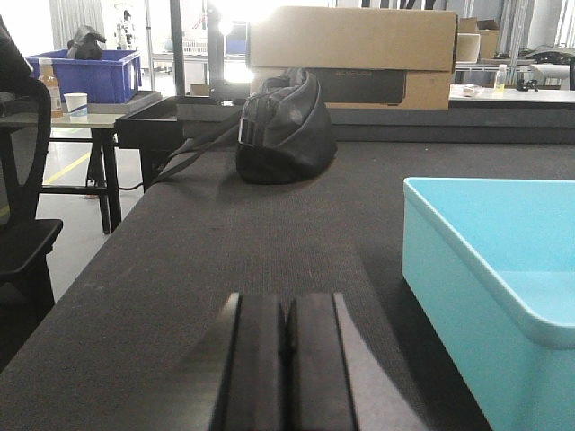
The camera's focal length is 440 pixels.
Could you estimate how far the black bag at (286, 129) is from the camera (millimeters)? 770 mm
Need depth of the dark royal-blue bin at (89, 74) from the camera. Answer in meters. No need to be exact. 1.77 m
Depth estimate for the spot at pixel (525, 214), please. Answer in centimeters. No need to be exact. 46 cm
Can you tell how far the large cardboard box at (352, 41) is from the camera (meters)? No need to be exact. 1.17 m
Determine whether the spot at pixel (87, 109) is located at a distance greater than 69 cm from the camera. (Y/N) Y
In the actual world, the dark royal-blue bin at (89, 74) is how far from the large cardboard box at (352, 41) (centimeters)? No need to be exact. 112 cm
